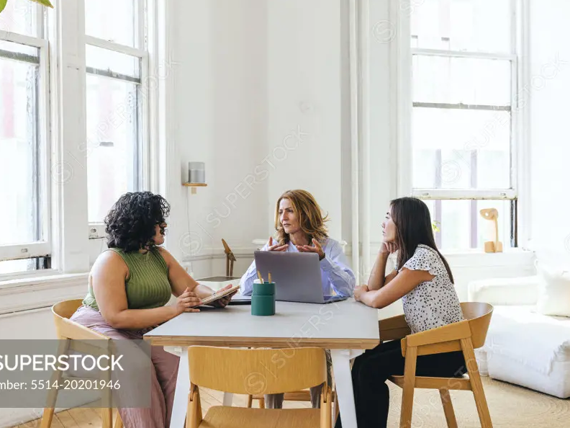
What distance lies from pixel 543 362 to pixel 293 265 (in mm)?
1960

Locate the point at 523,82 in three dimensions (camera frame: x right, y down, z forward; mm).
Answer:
(2098, -1155, 5623)

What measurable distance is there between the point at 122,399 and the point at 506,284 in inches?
126

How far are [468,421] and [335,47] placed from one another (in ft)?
9.46

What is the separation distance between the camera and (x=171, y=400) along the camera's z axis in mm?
2523

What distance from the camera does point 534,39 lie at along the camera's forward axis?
553cm

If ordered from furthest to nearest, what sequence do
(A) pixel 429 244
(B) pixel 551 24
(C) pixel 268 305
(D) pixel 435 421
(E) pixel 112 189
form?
(B) pixel 551 24
(E) pixel 112 189
(D) pixel 435 421
(A) pixel 429 244
(C) pixel 268 305

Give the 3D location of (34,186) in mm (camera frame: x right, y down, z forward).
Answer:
(-1419, -154, 3737)

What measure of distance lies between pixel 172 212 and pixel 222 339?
2599 millimetres

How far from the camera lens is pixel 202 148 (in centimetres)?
478

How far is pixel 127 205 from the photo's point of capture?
8.93 ft

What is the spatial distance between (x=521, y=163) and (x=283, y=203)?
320cm

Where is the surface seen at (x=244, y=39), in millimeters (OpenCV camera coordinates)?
(-310, -1327, 4956)

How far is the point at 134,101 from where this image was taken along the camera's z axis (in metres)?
4.43

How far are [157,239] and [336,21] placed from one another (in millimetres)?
2825

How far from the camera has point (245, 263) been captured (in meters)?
4.96

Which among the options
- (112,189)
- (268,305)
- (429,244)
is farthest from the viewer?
(112,189)

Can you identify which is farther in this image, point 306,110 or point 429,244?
point 306,110

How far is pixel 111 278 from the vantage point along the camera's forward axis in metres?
2.57

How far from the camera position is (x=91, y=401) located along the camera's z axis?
384 cm

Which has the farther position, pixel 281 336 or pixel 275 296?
pixel 275 296

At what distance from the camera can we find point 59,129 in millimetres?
3762

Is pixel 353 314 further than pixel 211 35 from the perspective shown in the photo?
No
